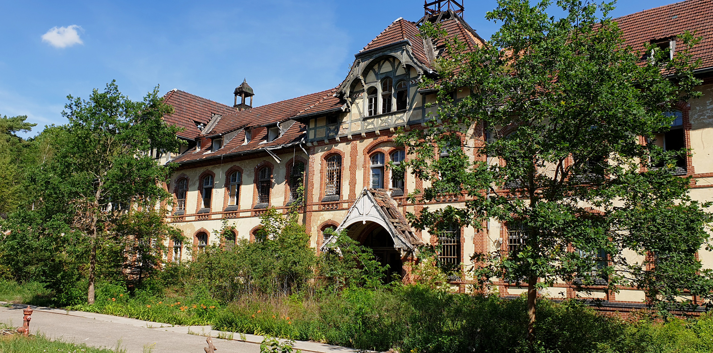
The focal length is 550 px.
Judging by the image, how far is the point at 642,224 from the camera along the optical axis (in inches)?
342

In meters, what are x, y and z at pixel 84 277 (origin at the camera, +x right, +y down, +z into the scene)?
(-10.77, 4.01, 21.78)

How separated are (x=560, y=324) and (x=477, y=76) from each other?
5050 millimetres

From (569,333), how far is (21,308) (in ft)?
61.8

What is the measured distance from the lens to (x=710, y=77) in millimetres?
14883

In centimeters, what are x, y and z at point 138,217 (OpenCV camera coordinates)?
(-870, 164, 2203)

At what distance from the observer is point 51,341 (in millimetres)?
10914

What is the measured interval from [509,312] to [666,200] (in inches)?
159

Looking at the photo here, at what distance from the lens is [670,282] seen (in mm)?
8609

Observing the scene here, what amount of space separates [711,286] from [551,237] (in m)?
2.34

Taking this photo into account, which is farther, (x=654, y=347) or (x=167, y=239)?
(x=167, y=239)

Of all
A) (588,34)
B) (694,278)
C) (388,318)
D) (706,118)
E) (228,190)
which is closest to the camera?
(694,278)

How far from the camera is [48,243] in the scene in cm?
1861

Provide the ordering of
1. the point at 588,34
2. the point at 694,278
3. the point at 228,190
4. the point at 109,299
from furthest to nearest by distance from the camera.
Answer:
the point at 228,190
the point at 109,299
the point at 588,34
the point at 694,278

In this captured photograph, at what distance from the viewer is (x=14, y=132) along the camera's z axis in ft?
199

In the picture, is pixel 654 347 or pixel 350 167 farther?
pixel 350 167

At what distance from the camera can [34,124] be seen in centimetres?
6262

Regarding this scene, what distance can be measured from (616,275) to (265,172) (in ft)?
61.0

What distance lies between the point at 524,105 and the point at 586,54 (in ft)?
4.64

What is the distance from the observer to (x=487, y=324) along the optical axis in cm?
1091

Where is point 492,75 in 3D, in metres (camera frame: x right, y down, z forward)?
(2.67, -1.99, 10.81)

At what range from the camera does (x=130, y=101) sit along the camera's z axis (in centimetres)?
2077

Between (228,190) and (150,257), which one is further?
(228,190)
